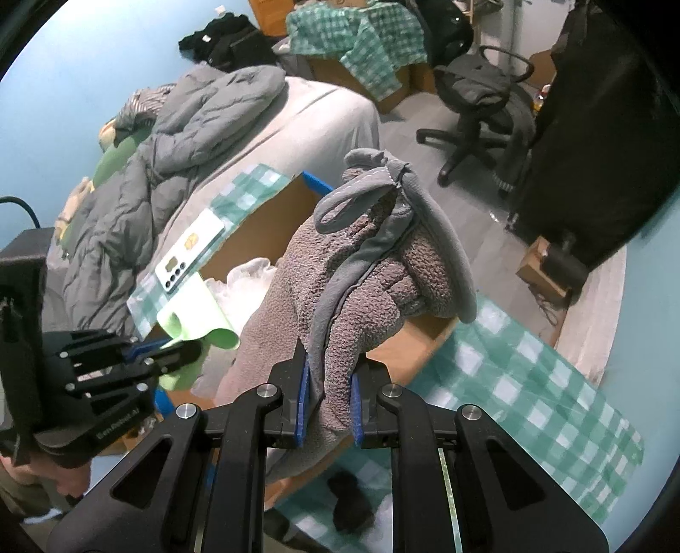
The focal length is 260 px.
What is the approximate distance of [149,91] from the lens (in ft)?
2.862

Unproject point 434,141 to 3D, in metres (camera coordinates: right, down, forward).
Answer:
(0.604, -0.762, 1.270)

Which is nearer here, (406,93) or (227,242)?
(227,242)

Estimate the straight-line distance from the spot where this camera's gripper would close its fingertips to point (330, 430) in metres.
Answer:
0.045

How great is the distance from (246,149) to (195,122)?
24.8cm

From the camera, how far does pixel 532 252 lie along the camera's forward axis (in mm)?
851

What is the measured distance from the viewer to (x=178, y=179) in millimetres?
805

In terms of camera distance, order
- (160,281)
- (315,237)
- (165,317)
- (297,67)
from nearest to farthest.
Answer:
(315,237), (165,317), (160,281), (297,67)

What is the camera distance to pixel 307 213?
332 mm

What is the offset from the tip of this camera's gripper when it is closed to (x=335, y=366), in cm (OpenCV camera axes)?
(0.1, -0.5, -4.3)

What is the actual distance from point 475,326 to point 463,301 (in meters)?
0.238

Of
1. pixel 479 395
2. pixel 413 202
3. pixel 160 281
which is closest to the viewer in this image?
pixel 413 202

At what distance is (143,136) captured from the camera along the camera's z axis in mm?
991

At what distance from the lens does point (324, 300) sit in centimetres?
9.0

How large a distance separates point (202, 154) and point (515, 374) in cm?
102.1

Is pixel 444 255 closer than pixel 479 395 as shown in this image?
Yes

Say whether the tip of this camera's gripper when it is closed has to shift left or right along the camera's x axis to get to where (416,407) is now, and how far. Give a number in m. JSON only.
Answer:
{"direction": "right", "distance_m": 0.025}

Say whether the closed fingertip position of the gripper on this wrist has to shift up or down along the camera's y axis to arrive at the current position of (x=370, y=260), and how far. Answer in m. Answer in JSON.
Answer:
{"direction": "up", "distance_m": 0.042}

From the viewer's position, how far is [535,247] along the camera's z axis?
2.791ft

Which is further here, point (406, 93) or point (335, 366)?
point (406, 93)

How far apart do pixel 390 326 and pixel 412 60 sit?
181.9cm

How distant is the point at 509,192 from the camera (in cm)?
94.5

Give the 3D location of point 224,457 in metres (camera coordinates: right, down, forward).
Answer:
(-0.025, 0.043, 0.048)

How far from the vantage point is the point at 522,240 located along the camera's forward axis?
959 millimetres

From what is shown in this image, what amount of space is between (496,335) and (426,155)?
4.127 feet

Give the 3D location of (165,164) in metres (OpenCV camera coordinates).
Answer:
(-0.589, -0.402, 0.755)

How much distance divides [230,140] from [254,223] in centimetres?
78.5
